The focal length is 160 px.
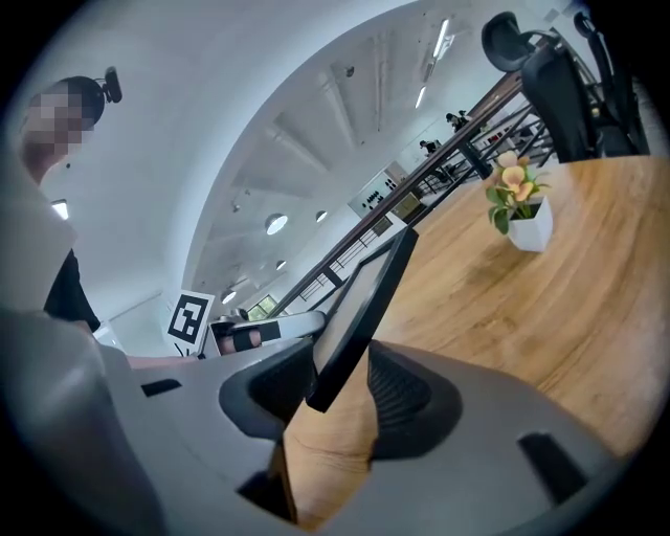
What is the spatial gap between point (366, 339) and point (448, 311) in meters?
0.22

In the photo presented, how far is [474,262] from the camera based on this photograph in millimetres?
262

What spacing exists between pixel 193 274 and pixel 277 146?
9.652ft

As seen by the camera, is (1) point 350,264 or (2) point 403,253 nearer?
(2) point 403,253

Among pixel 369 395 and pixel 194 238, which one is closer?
pixel 369 395

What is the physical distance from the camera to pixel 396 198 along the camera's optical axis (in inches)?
34.41

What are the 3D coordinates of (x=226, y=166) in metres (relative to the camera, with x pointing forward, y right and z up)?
(1.046, -0.933, 0.811)

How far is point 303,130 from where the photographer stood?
2.88 m

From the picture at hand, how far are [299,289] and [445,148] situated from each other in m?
1.39

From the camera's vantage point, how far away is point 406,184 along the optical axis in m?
0.83

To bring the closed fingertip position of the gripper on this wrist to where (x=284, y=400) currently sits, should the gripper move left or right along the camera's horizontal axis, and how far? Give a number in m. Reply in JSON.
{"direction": "left", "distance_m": 0.022}

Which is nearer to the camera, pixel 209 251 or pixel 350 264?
pixel 209 251

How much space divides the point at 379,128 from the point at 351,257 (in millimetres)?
4967

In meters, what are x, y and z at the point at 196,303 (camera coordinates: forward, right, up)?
(0.138, -0.157, -0.045)

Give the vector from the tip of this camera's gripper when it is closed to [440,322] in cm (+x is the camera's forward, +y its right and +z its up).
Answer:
(12.5, 18.2, -4.9)

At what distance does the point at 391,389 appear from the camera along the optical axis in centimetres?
6.7

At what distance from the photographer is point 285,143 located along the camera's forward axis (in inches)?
112.84

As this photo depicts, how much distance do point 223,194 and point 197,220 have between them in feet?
1.23

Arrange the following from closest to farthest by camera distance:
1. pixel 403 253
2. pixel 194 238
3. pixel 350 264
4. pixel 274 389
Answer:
pixel 274 389
pixel 403 253
pixel 194 238
pixel 350 264

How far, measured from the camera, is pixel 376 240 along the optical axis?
19.481 ft

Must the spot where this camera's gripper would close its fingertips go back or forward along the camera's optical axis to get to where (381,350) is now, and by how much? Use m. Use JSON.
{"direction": "back", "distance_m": 0.025}

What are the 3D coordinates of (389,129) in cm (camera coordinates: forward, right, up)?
(440.7, 184.7, 471.0)

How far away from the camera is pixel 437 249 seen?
16.93 inches

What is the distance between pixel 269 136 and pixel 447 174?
410.7 centimetres

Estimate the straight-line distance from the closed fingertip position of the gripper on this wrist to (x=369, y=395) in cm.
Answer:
20.8

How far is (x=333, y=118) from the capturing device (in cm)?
310.8

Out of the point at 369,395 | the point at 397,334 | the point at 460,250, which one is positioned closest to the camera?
the point at 369,395
